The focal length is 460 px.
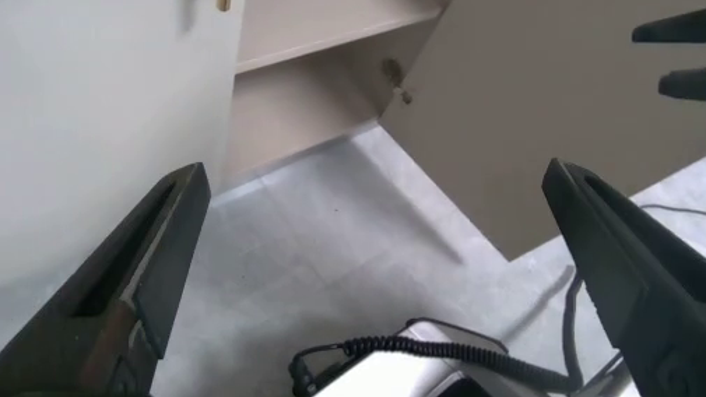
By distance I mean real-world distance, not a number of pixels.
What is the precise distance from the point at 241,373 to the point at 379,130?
628 millimetres

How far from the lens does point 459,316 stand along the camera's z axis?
39.74 inches

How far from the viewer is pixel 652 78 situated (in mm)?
565

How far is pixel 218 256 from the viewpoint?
33.27 inches

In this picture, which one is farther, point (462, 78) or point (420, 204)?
point (420, 204)

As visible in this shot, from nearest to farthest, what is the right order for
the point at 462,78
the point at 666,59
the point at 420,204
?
the point at 666,59 → the point at 462,78 → the point at 420,204

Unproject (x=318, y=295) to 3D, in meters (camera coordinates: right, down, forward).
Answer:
(-0.069, 0.191, 0.894)

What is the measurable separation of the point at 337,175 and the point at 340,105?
0.159 meters

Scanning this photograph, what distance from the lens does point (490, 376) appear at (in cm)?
65.2

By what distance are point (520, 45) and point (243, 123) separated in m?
0.488

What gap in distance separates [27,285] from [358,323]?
0.567 metres

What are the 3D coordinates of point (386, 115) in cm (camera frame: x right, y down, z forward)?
(7.0, -17.6, 96.9)

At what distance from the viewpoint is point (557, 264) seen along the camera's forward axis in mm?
1205

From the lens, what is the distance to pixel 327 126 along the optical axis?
91.3cm

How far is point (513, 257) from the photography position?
892mm

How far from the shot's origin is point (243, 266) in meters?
0.856

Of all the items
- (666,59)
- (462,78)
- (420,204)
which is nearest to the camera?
(666,59)

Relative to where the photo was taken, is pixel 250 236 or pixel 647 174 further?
pixel 250 236

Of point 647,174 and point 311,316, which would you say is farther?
point 311,316

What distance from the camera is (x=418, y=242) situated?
1039mm

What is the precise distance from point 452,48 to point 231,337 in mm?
626

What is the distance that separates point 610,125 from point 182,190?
0.655 m

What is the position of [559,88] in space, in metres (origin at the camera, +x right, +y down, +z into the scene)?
(0.298, -0.158, 0.660)
